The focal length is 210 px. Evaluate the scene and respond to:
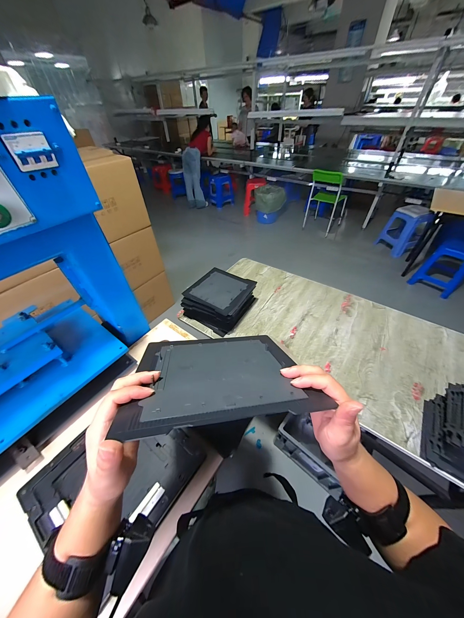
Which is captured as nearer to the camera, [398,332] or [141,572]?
[141,572]

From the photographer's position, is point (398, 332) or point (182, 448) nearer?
point (182, 448)

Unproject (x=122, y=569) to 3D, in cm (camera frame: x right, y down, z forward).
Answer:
(-12.4, 29.6, 23.7)

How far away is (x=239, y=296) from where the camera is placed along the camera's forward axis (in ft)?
2.758

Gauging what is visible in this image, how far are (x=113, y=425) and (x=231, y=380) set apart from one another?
141 mm

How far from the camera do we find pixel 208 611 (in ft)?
0.836

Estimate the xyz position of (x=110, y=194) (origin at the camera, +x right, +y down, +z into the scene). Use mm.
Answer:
(-678, -638, 1162)

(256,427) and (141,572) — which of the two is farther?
(256,427)

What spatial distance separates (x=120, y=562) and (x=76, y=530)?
0.066 meters

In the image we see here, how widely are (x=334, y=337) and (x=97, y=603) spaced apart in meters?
0.844

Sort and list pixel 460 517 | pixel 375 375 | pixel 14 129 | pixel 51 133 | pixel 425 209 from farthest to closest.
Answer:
pixel 425 209, pixel 460 517, pixel 375 375, pixel 51 133, pixel 14 129

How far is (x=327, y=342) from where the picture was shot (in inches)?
32.08

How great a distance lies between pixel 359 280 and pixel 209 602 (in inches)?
104.69

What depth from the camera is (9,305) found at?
40.17 inches

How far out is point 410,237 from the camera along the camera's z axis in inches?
85.68

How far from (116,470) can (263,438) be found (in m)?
1.174

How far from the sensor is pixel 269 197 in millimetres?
2591

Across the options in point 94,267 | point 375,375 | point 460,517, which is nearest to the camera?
point 94,267

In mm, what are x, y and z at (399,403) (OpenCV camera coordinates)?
(527, 296, 655)

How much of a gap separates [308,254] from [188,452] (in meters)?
2.555

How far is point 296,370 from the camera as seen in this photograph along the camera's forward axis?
11.25 inches

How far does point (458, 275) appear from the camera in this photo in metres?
1.823

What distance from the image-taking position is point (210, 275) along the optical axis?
955 mm
